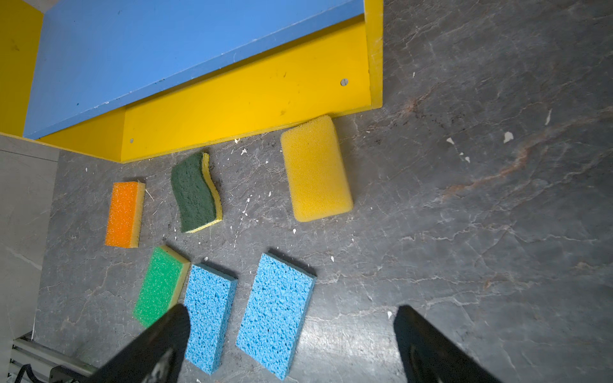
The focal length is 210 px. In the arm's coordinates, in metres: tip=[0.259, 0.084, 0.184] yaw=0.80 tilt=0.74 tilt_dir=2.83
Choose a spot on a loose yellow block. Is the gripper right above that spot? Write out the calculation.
Loose yellow block: pixel (315, 169)
Going straight down, the gripper lands at: (352, 265)
Gap right in the image ≈ -0.035 m
Gap up in the image ≈ 0.105 m
Image right, in the arm's axes = (cos(yaw), sin(yaw)) = (cos(0.80), sin(0.80)) = (0.697, 0.717)
Image up, in the arm's axes = (-sin(yaw), cos(yaw)) = (-0.717, 0.697)
Move = gap right × image right + gap up × image up = -0.035 × (0.697, 0.717) + 0.105 × (-0.717, 0.697) = (-0.100, 0.048) m
Goal = tip + move = (0.259, 0.084) + (-0.100, 0.048) = (0.159, 0.132) m
Distance to move = √((-0.100)² + 0.048²) = 0.111 m
Lined up (within 0.02 m)? 0.111 ≥ 0.02, so no
